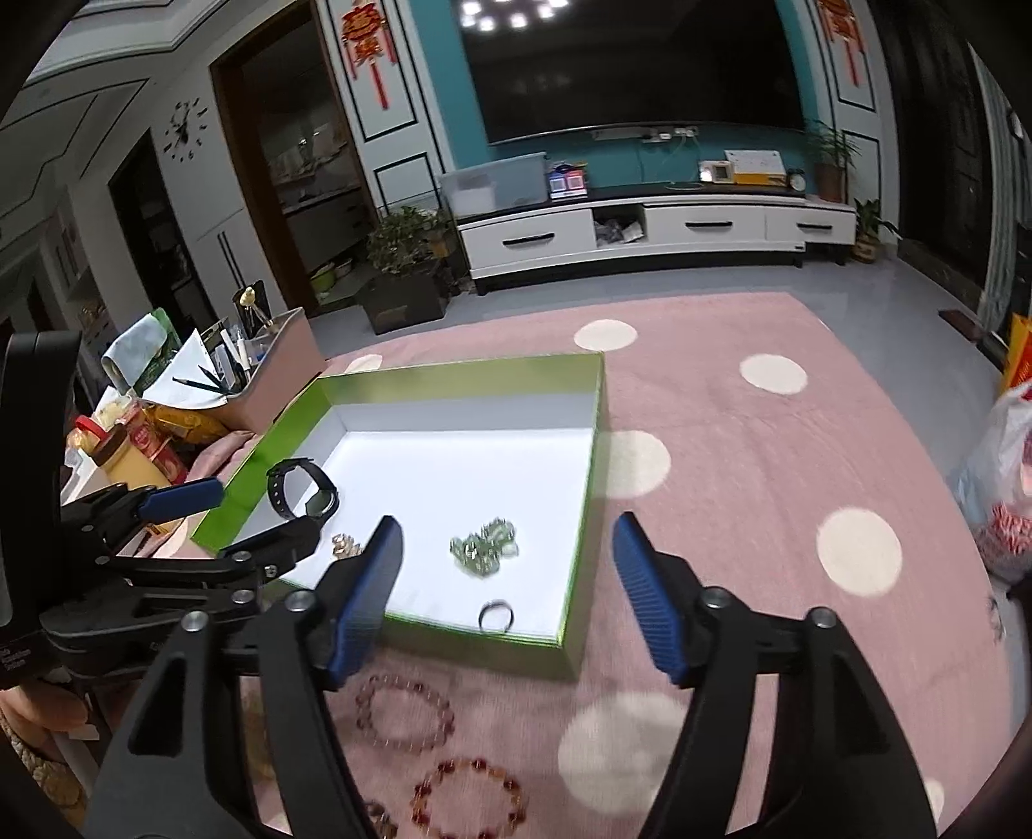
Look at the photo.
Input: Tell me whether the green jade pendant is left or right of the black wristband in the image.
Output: right
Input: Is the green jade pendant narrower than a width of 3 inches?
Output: yes
